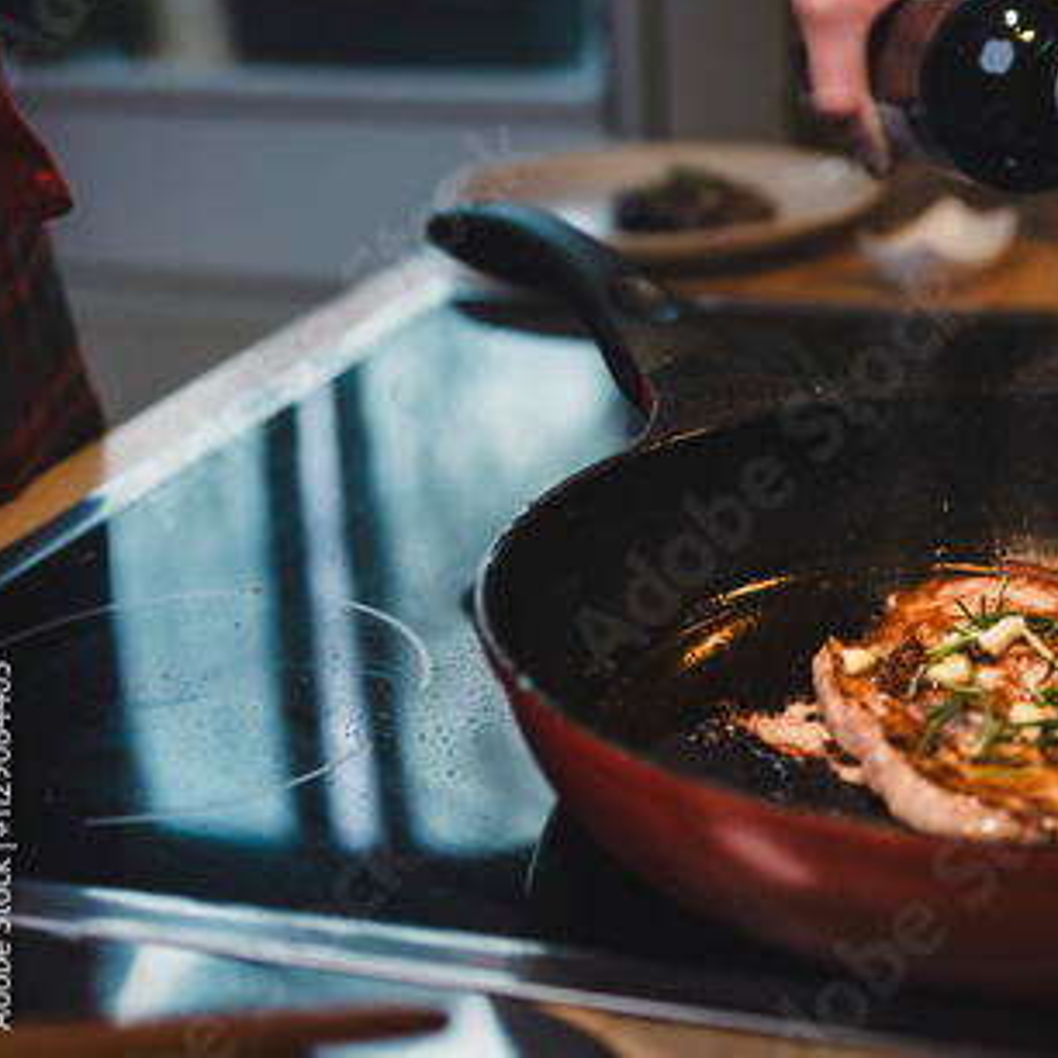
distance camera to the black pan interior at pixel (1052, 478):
69.7 centimeters
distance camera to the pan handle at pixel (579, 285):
73.6 centimeters
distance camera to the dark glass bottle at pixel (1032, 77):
68.7 centimeters
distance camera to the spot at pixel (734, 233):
93.8 centimeters
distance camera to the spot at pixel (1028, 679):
59.5 centimeters
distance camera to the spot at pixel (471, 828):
56.0 centimeters
